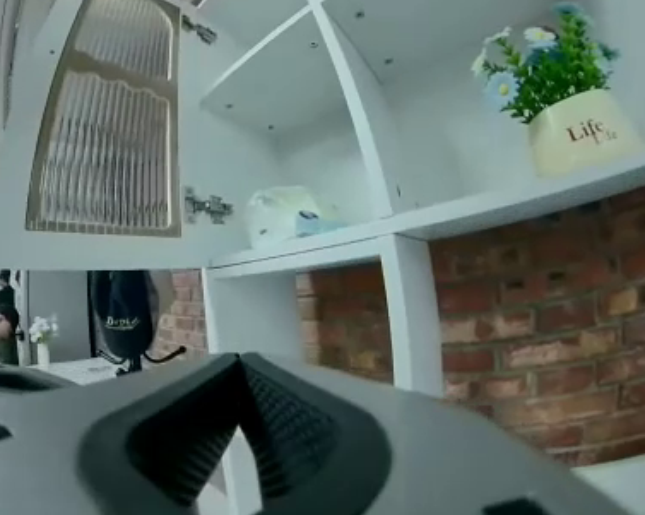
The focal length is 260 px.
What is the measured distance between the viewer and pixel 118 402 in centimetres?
5.3

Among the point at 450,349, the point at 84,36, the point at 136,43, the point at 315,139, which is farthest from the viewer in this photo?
the point at 315,139

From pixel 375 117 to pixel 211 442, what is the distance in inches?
13.07

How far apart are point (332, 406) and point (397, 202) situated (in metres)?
0.234

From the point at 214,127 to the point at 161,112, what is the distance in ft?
0.372

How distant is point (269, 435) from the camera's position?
0.291 ft

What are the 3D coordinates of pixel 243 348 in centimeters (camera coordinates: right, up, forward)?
(-12.4, -15.5, 41.1)

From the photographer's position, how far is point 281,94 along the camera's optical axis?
0.443 meters

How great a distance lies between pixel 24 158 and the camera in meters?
0.157

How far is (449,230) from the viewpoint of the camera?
30.2 cm

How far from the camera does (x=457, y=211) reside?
0.720ft

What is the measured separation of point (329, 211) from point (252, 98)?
286 millimetres

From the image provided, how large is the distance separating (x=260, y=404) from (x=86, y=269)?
283 millimetres

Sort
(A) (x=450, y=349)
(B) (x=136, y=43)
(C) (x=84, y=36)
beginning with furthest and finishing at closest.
(A) (x=450, y=349), (B) (x=136, y=43), (C) (x=84, y=36)

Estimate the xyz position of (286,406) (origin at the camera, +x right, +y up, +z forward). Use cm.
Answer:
(-1.0, -5.1, 8.3)

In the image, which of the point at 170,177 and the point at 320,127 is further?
the point at 320,127

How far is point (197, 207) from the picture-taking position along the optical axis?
370 mm

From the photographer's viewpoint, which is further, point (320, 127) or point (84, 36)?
point (320, 127)

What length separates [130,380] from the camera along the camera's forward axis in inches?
2.71

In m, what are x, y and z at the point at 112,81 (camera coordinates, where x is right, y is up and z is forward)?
(-0.310, 0.277, 0.256)

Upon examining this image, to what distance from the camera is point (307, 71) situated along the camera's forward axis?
394mm

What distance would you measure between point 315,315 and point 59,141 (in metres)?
0.612

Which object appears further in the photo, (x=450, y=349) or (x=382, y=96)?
(x=450, y=349)
